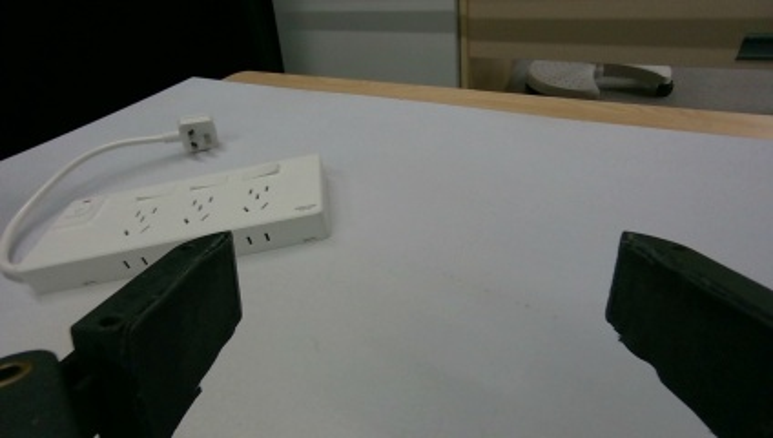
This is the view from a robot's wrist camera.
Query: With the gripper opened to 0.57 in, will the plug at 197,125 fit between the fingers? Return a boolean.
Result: False
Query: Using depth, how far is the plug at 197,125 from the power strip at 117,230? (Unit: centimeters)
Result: 16.2 cm
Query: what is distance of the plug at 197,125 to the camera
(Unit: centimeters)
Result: 40.9 cm or so.
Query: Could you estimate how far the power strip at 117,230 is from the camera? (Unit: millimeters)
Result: That's 286 mm.
